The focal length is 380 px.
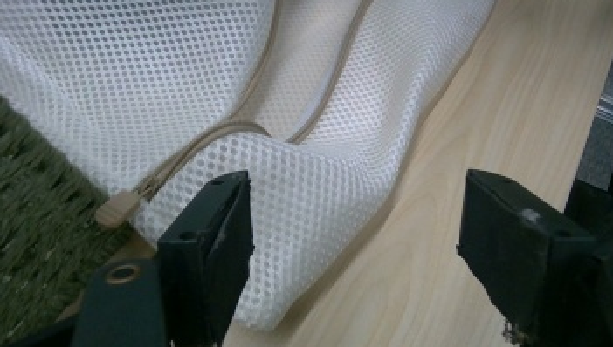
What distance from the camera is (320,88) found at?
0.711 feet

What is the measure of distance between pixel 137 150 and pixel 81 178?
0.036 metres

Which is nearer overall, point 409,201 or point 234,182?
point 234,182

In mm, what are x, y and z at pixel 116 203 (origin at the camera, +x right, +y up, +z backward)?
(-71, -11, -145)

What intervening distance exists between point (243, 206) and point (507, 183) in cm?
6.2

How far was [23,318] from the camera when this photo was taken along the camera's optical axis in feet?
0.471

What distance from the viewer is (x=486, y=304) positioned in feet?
0.539

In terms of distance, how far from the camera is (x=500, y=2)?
0.885 ft

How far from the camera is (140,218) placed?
147 mm

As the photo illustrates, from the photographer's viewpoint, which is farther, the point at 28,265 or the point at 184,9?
the point at 184,9

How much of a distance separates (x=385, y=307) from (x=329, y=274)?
28mm

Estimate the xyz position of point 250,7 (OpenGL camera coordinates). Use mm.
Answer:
(-30, 91, -207)

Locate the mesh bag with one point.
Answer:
(308, 117)

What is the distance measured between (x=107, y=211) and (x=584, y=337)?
146mm

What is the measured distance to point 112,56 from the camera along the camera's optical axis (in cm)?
20.3

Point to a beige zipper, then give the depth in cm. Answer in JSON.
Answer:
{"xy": [121, 208], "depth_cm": 14.4}

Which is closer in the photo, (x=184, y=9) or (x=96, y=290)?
(x=96, y=290)

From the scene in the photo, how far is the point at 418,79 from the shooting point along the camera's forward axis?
0.216 m

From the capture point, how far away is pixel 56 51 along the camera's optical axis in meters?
0.204
